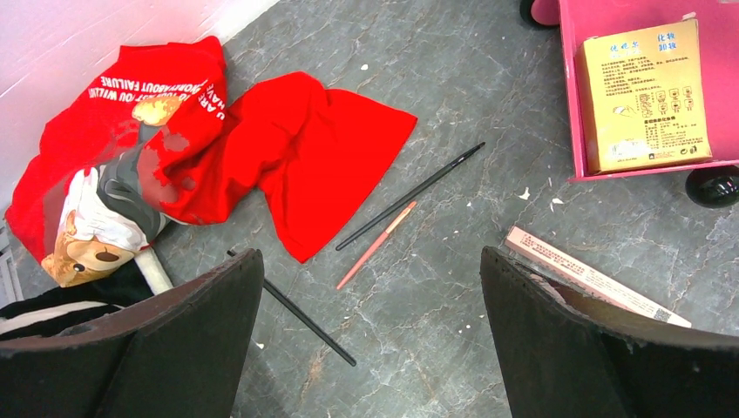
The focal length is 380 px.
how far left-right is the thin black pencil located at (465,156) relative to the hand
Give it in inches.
3.2 in to the right.
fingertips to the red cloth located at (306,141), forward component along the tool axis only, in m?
0.208 m.
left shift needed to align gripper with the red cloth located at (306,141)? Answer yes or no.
Yes.
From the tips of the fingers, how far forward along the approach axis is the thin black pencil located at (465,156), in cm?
16.6 cm.
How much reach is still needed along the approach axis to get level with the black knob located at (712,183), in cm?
8.3 cm.
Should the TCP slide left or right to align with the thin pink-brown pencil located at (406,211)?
Right.
